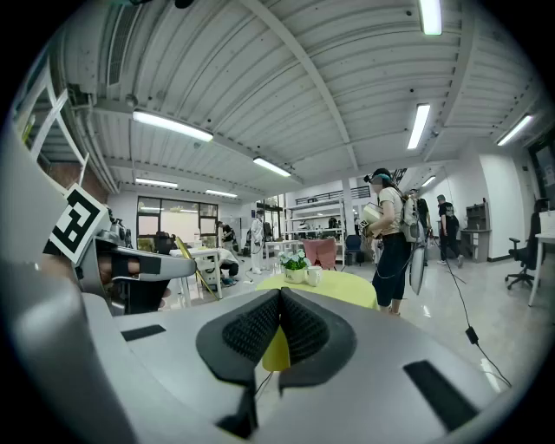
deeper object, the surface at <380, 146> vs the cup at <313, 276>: the surface at <380, 146>
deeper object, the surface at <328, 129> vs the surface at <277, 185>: the surface at <277, 185>
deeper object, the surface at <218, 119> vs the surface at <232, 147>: the surface at <232, 147>
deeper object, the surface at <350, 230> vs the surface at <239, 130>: the surface at <350, 230>
